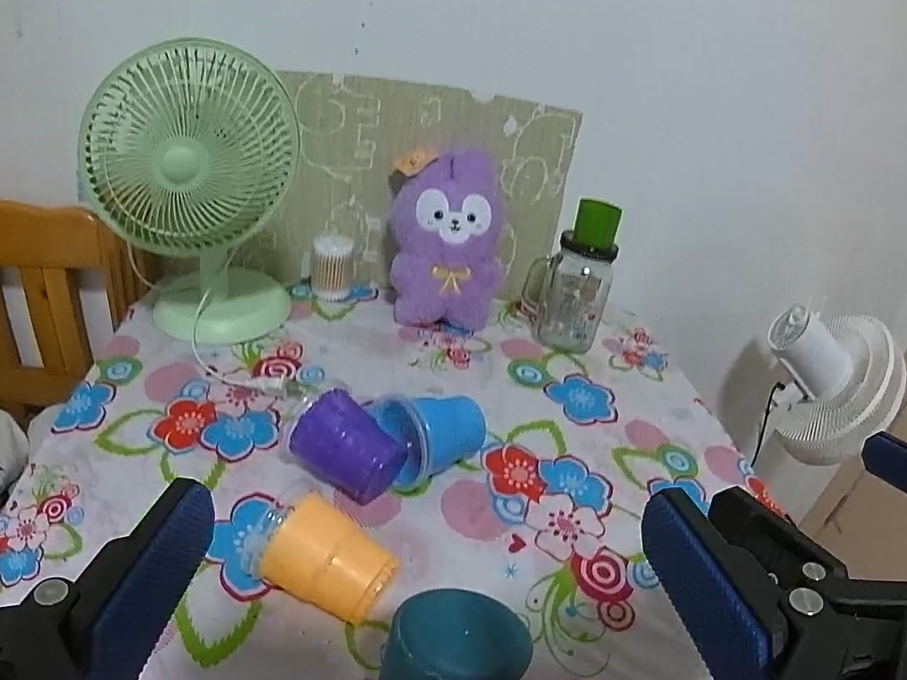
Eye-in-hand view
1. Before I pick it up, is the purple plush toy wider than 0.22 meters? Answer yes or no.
No
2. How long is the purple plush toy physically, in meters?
0.207 meters
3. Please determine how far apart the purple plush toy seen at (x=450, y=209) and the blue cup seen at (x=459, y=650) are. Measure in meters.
0.498 meters
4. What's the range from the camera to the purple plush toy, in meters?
0.599 meters
